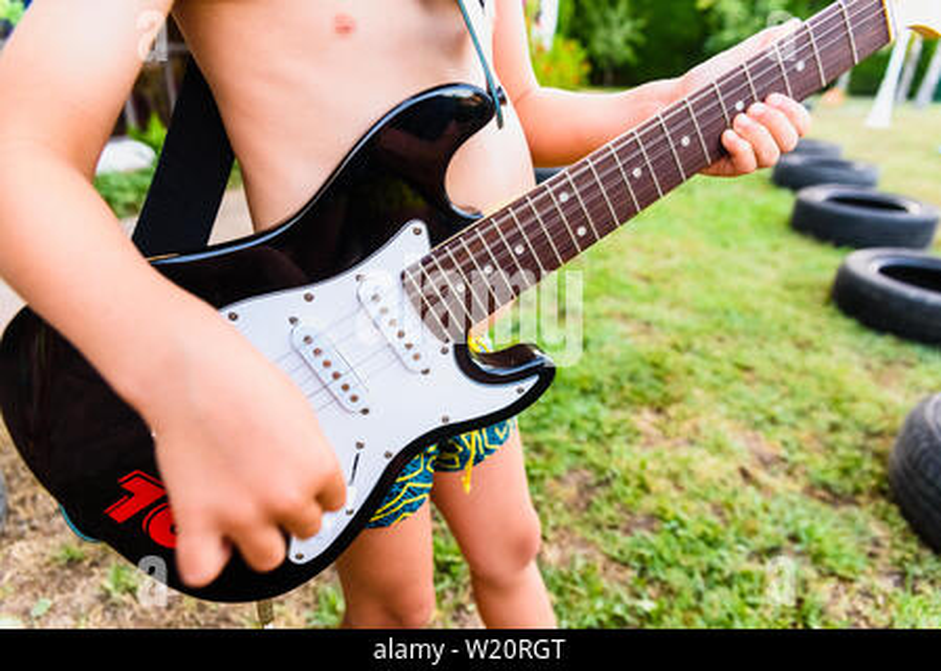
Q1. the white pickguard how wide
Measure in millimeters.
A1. 172 millimeters

